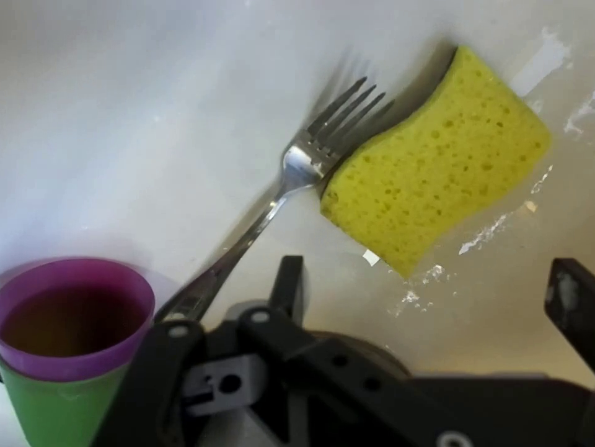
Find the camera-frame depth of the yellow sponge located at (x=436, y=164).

around 242 mm

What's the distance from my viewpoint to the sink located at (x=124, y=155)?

around 260 mm

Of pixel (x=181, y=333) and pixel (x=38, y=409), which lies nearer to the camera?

pixel (x=181, y=333)

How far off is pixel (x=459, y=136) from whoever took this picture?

around 235 mm

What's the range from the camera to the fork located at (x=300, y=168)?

around 261 mm

